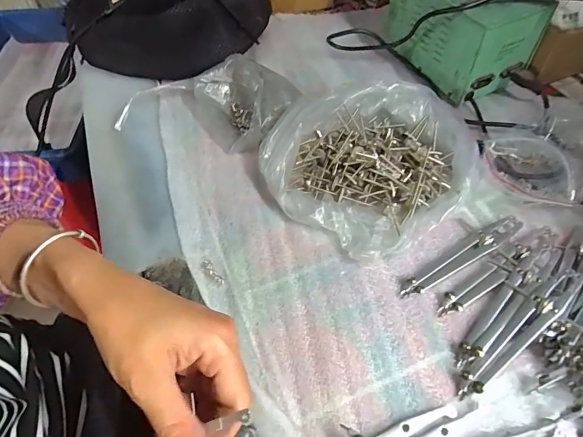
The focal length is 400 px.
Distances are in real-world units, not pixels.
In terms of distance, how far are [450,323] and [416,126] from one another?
0.631 ft

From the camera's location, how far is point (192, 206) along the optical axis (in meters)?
0.381

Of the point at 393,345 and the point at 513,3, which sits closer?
the point at 393,345

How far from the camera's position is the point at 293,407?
280mm

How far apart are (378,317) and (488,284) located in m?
0.094

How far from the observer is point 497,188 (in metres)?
0.380

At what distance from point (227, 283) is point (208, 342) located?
0.120m

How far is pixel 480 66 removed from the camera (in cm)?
41.3

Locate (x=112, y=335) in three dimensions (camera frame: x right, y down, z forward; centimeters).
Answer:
(-9.4, 6.1, 21.2)

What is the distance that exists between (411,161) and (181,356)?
0.264 metres

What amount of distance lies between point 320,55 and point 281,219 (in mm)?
264

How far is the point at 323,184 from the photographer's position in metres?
0.377

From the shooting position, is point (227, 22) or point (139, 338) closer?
point (139, 338)

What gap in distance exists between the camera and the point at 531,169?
0.388m

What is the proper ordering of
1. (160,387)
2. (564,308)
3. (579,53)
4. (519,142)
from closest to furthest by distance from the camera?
(160,387) → (564,308) → (519,142) → (579,53)

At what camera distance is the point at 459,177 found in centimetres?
35.5

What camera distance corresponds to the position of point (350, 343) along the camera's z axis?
0.988 feet

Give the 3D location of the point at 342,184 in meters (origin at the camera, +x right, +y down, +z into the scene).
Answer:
(0.048, -0.031, 0.374)

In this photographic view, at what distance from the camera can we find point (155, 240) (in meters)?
0.365

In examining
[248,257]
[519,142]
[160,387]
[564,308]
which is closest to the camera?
[160,387]

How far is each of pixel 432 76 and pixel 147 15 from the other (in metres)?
0.338

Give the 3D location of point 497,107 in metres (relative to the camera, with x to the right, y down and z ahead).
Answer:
(0.223, -0.120, 0.435)
